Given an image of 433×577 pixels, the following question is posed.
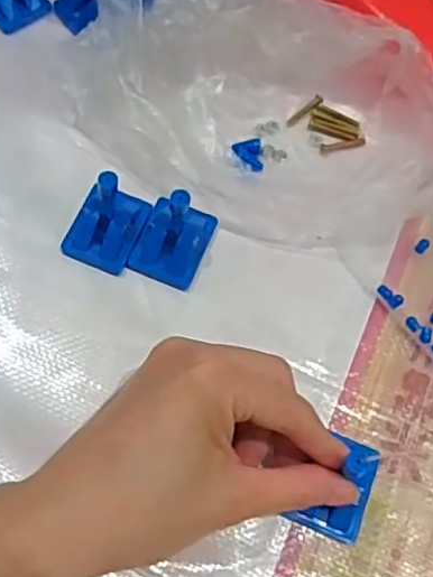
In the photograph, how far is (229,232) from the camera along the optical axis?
1.222ft

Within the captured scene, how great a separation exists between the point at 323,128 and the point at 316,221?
0.07m

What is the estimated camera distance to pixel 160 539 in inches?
10.07

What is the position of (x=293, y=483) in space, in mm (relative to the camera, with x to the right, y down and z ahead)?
(31, 79, 285)

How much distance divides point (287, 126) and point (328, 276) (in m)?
0.10

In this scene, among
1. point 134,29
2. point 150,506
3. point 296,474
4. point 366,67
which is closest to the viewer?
point 150,506

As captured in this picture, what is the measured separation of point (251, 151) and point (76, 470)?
20.8 centimetres

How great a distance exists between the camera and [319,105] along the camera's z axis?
411 mm

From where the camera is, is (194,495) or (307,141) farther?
(307,141)

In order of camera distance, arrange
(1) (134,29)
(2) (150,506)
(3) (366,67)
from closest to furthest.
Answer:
(2) (150,506) < (1) (134,29) < (3) (366,67)

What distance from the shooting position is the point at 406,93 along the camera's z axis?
39.5cm

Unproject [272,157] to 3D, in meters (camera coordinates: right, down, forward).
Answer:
(0.030, -0.073, 0.392)

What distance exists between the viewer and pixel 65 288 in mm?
350

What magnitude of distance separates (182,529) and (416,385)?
0.477 ft

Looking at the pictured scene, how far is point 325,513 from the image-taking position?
308 millimetres

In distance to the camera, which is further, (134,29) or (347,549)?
(134,29)

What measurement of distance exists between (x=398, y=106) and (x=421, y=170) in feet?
0.16

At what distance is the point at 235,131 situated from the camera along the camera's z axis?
15.51 inches

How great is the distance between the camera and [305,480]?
0.29 m

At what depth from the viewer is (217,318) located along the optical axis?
0.35 metres

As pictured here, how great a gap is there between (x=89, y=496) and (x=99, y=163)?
0.658 feet

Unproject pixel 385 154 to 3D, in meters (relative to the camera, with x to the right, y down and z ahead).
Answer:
(0.092, -0.074, 0.397)

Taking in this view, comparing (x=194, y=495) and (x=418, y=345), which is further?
(x=418, y=345)
